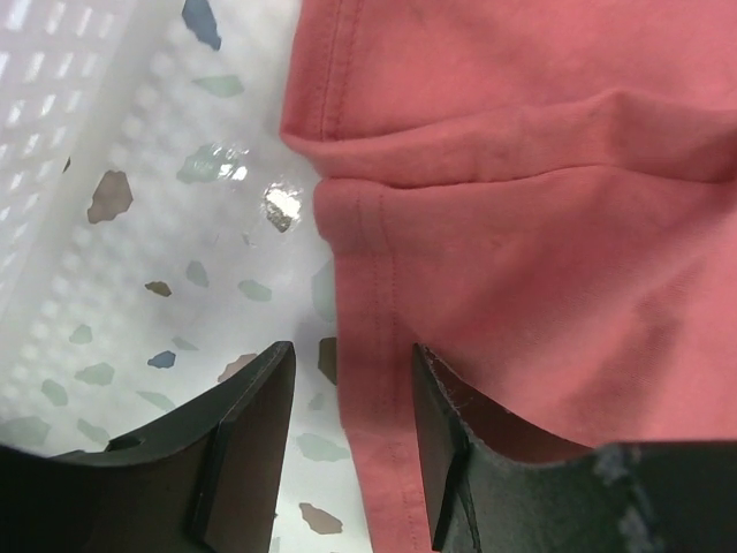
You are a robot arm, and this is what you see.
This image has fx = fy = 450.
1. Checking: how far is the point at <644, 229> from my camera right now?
about 12.9 centimeters
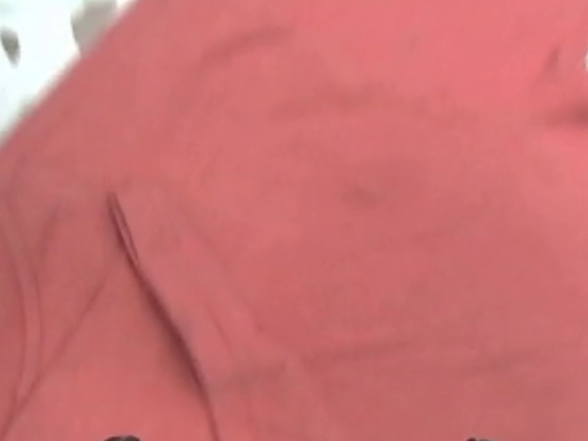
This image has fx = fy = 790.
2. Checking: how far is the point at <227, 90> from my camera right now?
about 37.2 centimeters
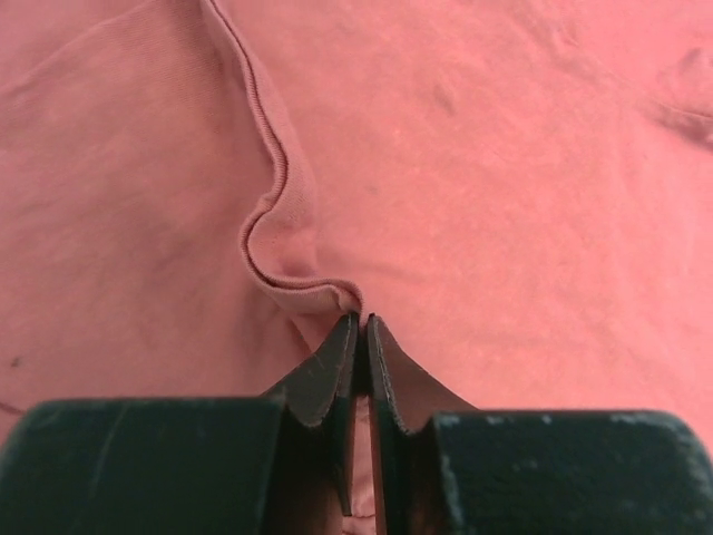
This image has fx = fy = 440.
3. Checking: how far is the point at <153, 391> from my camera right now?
about 16.1 centimeters
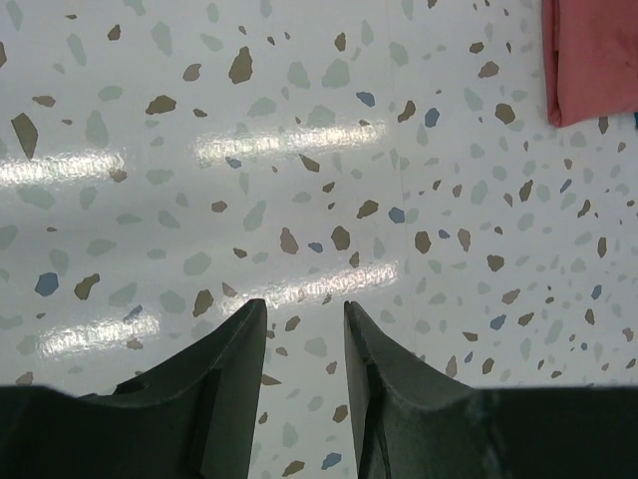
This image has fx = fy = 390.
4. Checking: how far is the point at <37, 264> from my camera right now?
about 23.9 centimeters
